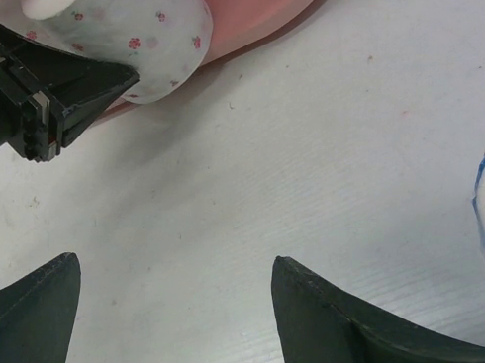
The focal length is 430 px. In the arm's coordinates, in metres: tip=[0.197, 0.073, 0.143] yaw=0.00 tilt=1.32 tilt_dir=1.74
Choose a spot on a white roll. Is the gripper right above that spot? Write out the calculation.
White roll: at (132, 20)
Going straight down, the gripper lands at: (314, 318)
Error right in the image ≈ -0.079 m
Error up in the image ≈ 0.211 m
Image right, in the arm's axes = (cos(yaw), sin(yaw)) = (cos(0.00), sin(0.00)) = (1.000, 0.000)
Image up, in the arm's axes = (-sin(yaw), cos(yaw)) = (0.000, 1.000)
Move = error right · image right + error up · image up = -0.079 · (1.000, 0.000) + 0.211 · (0.000, 1.000) = (-0.079, 0.211) m
Goal = tip + move = (0.197, 0.073) + (-0.079, 0.211) = (0.118, 0.284) m
Distance to move = √((-0.079)² + 0.211²) = 0.225 m
Lined up (within 0.02 m)? 0.225 ≥ 0.02, so no
